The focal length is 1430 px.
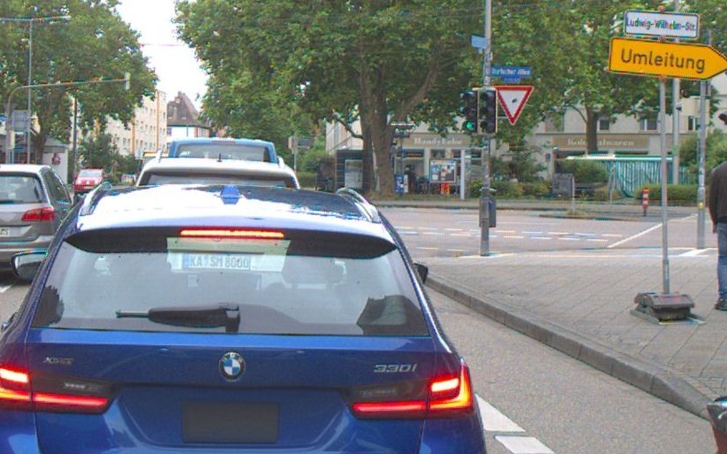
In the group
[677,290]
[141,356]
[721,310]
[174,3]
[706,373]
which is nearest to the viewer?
[141,356]

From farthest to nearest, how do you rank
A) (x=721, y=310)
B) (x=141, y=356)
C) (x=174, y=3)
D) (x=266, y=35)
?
(x=174, y=3), (x=266, y=35), (x=721, y=310), (x=141, y=356)

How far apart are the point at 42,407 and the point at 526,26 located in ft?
213

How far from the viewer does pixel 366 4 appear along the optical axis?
252 feet

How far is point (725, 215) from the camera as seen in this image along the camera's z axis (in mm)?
15231

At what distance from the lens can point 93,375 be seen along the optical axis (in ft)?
14.1

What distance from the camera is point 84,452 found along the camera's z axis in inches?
169

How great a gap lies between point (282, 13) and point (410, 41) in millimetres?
6389

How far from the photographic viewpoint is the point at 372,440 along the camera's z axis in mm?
4424

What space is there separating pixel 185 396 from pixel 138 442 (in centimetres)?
20

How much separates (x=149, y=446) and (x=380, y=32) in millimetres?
66799

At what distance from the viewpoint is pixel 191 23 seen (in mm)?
71388

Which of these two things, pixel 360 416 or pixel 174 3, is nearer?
pixel 360 416

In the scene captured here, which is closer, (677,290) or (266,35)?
(677,290)

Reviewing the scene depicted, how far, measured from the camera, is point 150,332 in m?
4.25

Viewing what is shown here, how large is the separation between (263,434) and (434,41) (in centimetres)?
6693

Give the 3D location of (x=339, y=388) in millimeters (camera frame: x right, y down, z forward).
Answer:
(-74, 464, 4352)

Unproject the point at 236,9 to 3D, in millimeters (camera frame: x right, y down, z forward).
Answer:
(-6497, -10677, 72914)

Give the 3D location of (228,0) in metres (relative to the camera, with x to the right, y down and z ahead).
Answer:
(-6.98, -11.17, 73.35)

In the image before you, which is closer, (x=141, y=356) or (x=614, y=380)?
(x=141, y=356)

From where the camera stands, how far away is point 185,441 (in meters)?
4.30

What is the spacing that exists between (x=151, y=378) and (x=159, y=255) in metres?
1.75

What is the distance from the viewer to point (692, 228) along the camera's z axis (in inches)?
1518
